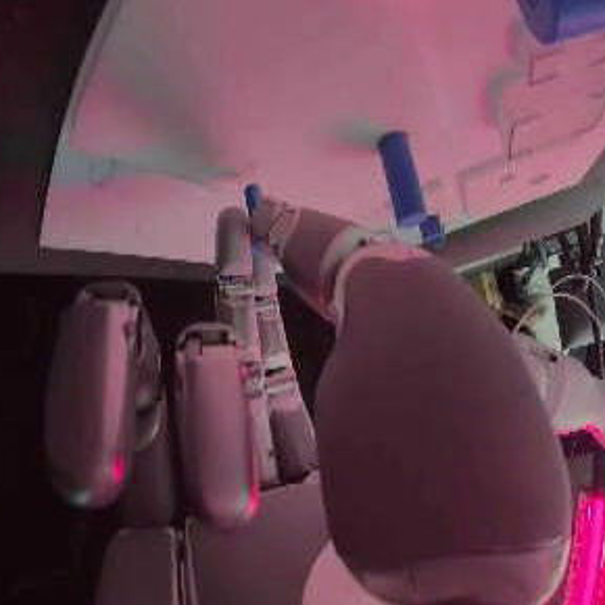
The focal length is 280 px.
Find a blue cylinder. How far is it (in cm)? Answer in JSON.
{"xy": [399, 170], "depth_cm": 12.6}
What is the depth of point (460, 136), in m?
0.155
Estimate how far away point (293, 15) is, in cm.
7.3
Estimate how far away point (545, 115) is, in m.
0.113
